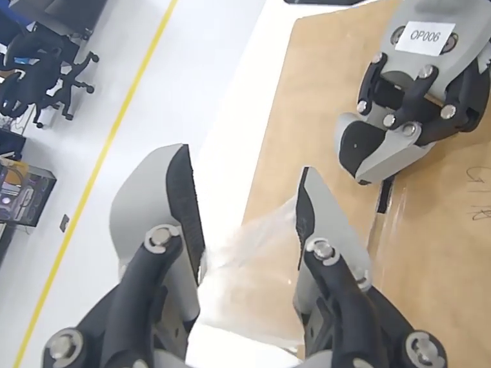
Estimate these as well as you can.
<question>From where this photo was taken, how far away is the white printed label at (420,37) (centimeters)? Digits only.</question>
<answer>17.6</answer>
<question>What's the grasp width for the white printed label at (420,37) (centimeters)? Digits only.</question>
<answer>1.9</answer>
